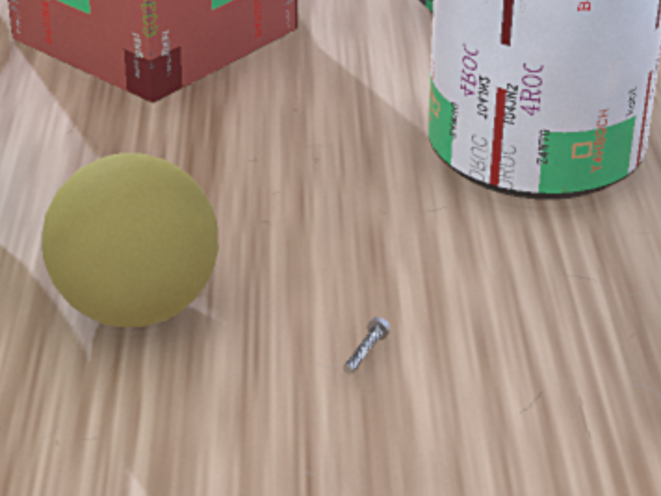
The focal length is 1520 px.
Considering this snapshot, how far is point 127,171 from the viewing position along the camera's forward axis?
36.5 centimetres

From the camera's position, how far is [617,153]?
429 mm

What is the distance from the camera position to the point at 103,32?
1.565 feet

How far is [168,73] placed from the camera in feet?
1.564
